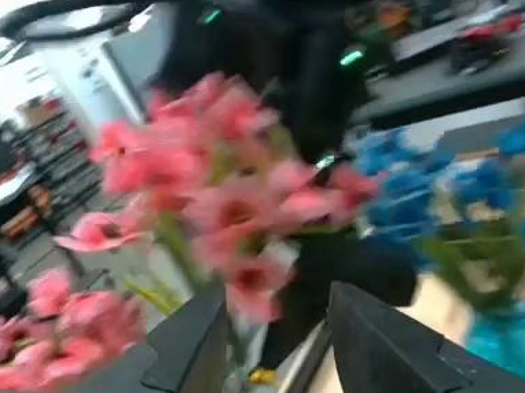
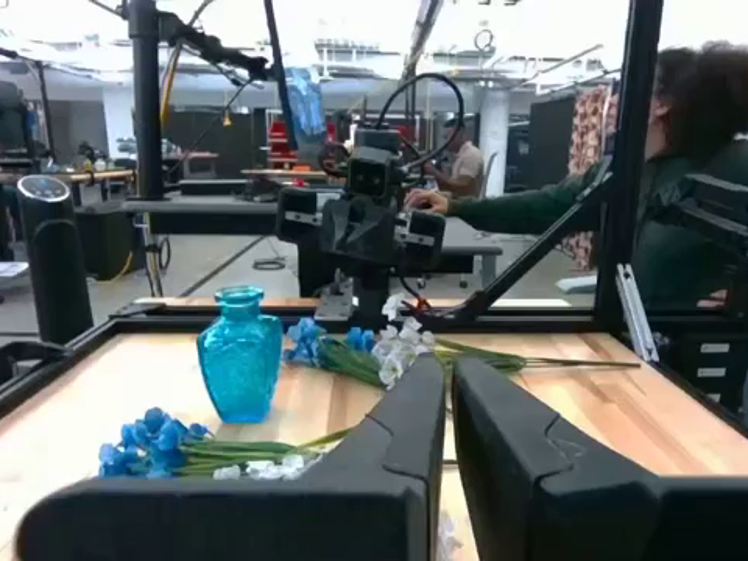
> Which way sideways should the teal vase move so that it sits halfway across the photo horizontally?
Right.
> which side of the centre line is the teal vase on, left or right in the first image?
Right.
